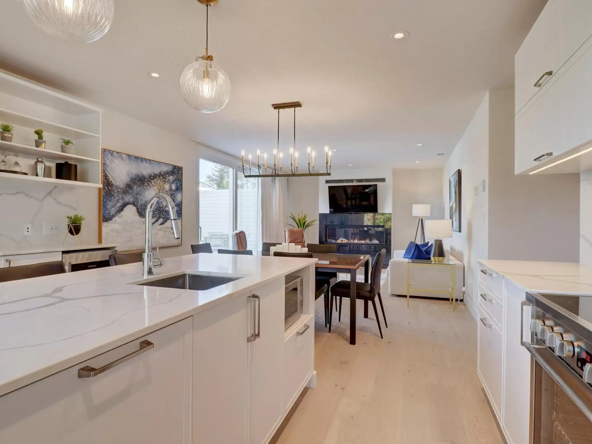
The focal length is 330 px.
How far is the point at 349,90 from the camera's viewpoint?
3.19 meters

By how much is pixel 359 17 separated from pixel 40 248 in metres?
3.20

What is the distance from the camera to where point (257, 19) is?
205 cm

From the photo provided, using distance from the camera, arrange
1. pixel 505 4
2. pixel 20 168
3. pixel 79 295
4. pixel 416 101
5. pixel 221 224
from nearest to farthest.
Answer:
pixel 79 295 < pixel 505 4 < pixel 20 168 < pixel 416 101 < pixel 221 224

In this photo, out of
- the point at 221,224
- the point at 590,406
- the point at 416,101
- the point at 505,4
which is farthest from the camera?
the point at 221,224

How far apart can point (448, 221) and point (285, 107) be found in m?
2.89

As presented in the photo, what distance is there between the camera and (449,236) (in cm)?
474

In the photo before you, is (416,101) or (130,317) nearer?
(130,317)

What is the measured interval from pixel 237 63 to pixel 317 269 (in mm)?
2084

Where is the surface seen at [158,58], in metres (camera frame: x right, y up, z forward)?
(-1.07, 1.27, 2.57)

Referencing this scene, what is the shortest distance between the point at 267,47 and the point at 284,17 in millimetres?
383

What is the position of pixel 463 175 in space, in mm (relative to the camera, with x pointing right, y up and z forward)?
(2403, 668, 4787)

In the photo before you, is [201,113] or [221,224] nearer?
[201,113]

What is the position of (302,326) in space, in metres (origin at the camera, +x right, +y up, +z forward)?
(0.04, -0.64, 2.04)

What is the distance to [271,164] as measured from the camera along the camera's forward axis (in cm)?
690

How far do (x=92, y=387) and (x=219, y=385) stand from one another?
526 millimetres

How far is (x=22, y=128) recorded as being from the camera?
2945 millimetres

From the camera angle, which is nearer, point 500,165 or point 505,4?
point 505,4

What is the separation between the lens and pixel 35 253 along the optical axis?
2.68 meters

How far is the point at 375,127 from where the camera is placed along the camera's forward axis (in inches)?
177

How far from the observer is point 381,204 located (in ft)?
26.9

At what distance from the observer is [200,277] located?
5.64 ft

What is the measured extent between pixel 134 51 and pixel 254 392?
2.48 m
